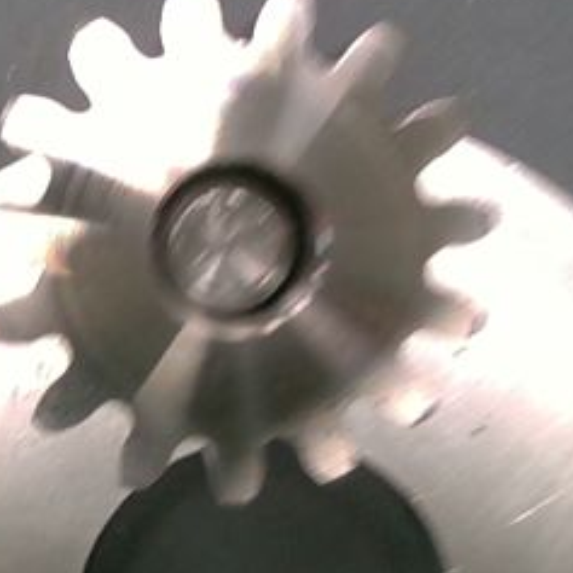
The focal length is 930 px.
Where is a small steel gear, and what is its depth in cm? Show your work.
Pixel: (235, 286)
Endpoints: (214, 492), (266, 0)
Size in pixels = √((266 − 214)² + (492 − 0)²) = 495 px
True size ≈ 4.7 cm
Distance from the camera = focal length × true size ÷ size in pixels = 930 × 4.7 ÷ 495 = 8.8 cm
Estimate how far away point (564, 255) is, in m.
0.124
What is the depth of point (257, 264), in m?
0.091
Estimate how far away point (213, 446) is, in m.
0.088
